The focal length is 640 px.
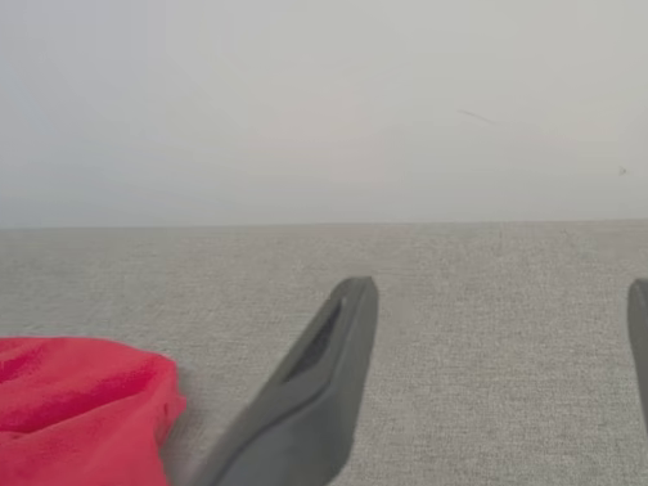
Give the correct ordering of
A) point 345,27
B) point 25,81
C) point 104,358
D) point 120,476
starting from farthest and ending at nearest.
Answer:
point 25,81, point 345,27, point 104,358, point 120,476

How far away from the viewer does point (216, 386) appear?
1.182 ft

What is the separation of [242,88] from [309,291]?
269 mm

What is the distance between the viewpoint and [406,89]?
0.575m

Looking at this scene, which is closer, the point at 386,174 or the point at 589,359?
the point at 589,359

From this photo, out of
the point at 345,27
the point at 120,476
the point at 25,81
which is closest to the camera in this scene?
the point at 120,476

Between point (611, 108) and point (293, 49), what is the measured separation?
292 mm

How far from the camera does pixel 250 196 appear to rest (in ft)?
2.238

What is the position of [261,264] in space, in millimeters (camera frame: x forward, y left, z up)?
(453, 38, -14)

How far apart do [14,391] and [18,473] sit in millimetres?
70

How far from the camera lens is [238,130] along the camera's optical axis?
0.642 metres

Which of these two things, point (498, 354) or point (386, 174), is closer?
point (498, 354)

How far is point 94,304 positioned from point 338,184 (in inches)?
10.71

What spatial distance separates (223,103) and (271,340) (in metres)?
0.315

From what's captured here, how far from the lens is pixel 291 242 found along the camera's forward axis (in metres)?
0.479

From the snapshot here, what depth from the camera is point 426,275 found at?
0.409 m

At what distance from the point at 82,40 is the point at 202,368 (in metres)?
0.382

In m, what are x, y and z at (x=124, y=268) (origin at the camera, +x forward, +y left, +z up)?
(0.482, 0.129, -0.016)

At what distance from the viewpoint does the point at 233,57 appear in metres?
0.600

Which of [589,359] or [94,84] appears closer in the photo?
[589,359]

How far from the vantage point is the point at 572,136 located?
1.839 feet

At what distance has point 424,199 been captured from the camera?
638 mm

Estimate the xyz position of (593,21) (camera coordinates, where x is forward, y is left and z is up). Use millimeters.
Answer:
(496, -225, 189)
